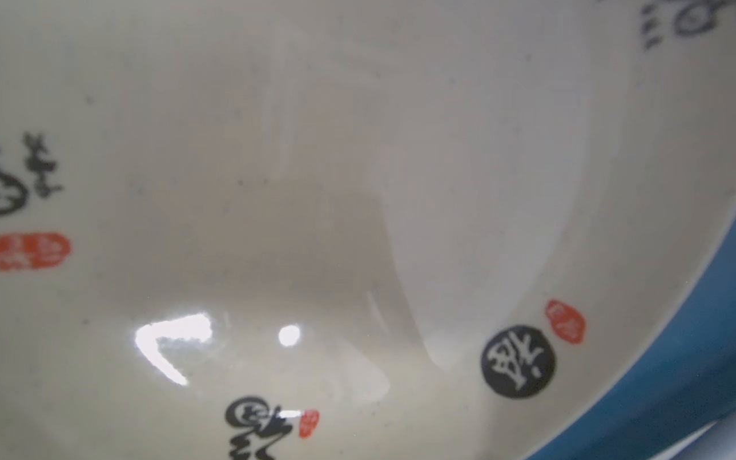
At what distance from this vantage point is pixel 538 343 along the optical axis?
0.105 metres

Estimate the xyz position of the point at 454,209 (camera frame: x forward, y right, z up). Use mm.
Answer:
(100, 20, 4)

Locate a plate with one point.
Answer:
[224, 125]

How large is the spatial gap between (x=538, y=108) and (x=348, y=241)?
2.02 inches

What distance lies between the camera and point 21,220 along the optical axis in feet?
0.190

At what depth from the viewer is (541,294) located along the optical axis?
0.354 feet

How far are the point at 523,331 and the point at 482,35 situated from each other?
0.218ft

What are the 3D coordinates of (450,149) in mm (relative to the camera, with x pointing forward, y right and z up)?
(95, 18, 17)

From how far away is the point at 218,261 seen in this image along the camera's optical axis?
0.270ft

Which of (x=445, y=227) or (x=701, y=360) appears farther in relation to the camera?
(x=701, y=360)

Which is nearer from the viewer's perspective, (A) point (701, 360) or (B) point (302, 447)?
(B) point (302, 447)

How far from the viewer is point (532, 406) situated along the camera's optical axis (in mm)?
102

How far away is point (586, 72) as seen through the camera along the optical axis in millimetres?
96

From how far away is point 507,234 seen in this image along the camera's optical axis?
105 mm

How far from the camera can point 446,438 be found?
10.1cm

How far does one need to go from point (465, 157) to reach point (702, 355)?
104 mm

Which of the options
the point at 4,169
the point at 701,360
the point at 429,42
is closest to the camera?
the point at 4,169

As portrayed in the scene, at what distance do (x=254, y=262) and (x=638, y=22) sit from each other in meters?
0.092
